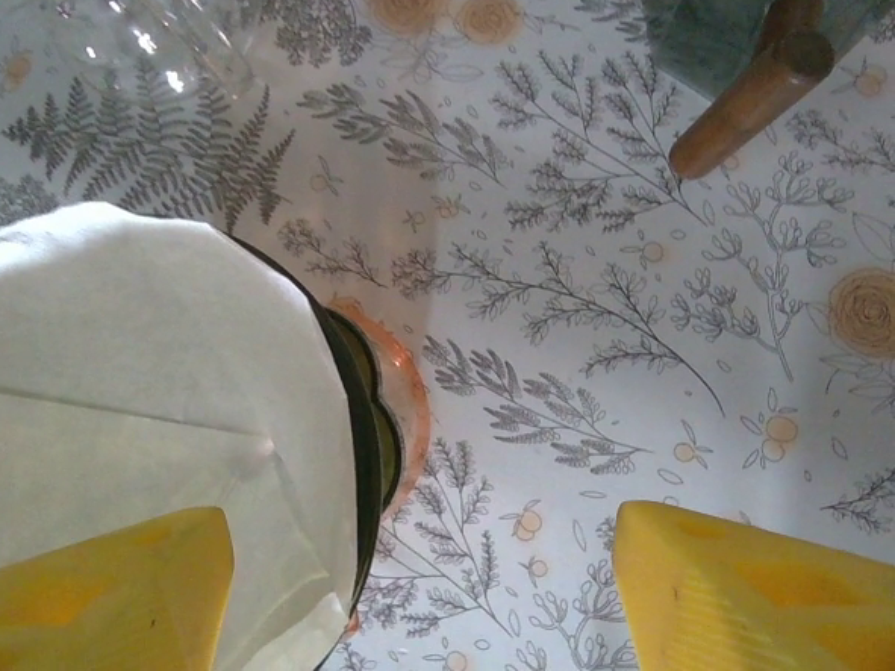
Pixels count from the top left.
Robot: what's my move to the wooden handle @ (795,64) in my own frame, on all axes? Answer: 4.6 inches to the right, 2.5 inches up and 4.9 inches forward
